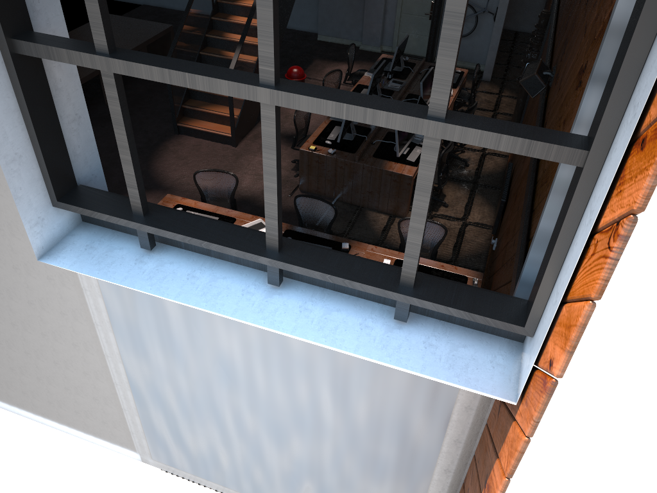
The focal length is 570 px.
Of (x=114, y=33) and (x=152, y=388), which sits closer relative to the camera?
(x=152, y=388)

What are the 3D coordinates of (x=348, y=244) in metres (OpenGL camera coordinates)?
(0.24, 0.03, -6.79)

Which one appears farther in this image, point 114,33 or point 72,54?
point 114,33

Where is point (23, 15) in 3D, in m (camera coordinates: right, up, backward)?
(-1.25, 0.95, -2.33)

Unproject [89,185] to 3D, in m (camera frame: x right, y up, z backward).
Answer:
(-1.28, 0.33, -3.06)

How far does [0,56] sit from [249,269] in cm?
140

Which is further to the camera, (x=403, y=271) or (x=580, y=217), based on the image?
(x=403, y=271)

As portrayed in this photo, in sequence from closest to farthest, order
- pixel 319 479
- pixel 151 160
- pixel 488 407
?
pixel 488 407 → pixel 319 479 → pixel 151 160

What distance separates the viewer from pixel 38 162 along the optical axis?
2668 mm

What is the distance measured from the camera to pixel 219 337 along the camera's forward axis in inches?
146

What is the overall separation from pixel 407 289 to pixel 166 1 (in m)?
15.0

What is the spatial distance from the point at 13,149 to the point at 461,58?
38.9 feet

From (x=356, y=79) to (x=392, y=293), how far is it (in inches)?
368

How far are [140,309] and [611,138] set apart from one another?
3.09m

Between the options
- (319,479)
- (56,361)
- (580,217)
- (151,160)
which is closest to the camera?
(580,217)

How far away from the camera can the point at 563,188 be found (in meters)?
2.29

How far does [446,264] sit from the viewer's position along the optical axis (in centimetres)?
658

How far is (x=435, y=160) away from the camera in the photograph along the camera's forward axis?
6.63 feet

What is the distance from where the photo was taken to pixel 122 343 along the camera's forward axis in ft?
13.7

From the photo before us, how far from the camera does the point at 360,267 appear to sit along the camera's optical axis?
2514mm

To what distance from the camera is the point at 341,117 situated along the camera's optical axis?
201 centimetres

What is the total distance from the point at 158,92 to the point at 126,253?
367 inches

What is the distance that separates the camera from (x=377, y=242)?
8.01 meters
